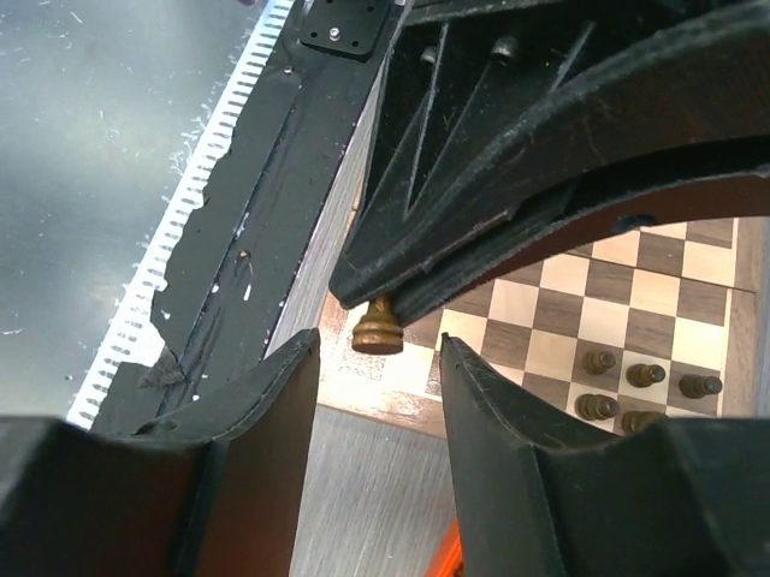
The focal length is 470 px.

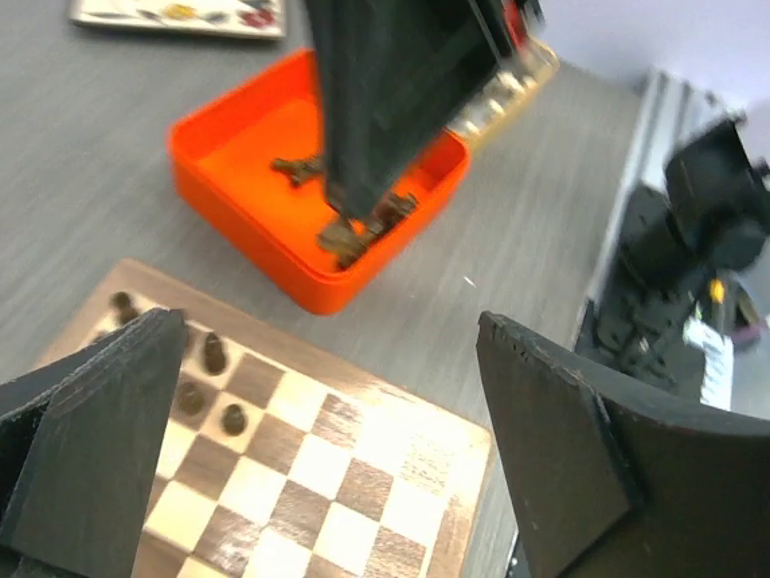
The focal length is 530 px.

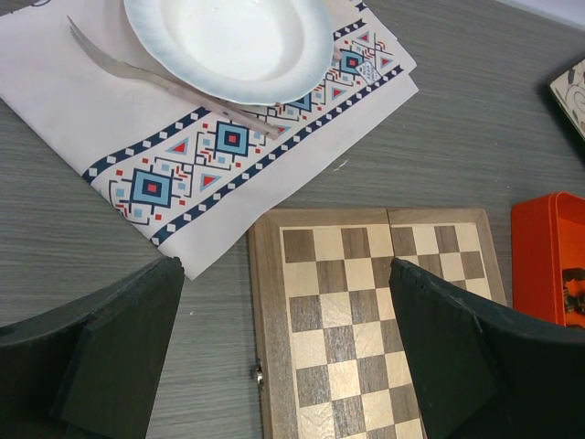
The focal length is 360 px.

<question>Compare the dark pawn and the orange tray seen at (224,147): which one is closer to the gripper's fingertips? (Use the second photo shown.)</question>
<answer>the dark pawn</answer>
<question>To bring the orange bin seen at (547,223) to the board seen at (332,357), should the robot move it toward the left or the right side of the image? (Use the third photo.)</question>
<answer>left</answer>
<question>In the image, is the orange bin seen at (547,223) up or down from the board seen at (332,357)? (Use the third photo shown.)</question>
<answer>up</answer>
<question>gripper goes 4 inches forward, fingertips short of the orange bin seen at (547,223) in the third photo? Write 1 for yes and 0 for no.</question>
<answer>1</answer>
